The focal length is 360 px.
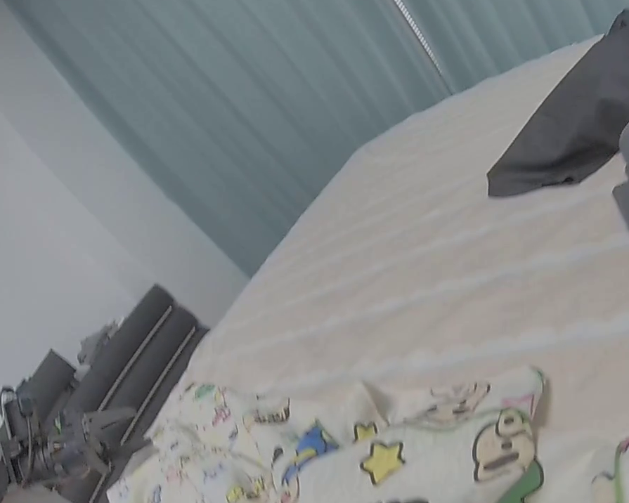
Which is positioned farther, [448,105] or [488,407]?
[448,105]

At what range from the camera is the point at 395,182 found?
0.668 meters

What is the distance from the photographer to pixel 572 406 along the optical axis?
12.9cm

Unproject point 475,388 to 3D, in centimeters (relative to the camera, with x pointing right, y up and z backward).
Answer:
(8.1, -6.8, -16.5)

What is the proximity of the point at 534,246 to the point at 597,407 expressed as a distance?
0.157 meters

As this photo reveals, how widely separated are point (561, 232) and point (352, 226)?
40.2 centimetres

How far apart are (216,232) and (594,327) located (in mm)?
2443

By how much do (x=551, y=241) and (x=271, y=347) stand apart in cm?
33.8

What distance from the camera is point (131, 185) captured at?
2201 millimetres

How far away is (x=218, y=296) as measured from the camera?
2396mm

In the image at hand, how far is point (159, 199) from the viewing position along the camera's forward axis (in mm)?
2310

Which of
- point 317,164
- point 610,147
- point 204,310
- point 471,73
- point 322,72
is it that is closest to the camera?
point 610,147

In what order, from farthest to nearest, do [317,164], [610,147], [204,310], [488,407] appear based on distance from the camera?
[204,310] > [317,164] > [610,147] > [488,407]

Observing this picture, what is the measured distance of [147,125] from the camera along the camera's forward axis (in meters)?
2.099

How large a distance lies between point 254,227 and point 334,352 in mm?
2054

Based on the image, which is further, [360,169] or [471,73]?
[471,73]

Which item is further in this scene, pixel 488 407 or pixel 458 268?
pixel 458 268

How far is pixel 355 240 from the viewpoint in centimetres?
55.2

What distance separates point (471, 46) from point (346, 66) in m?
0.501

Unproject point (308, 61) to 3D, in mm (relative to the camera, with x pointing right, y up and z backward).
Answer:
(-57, 805, -1566)

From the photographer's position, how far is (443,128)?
0.797 meters

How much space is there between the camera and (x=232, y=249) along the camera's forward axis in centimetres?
251.3

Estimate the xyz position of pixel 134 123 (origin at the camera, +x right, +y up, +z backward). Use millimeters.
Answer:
(-1035, 749, -2111)
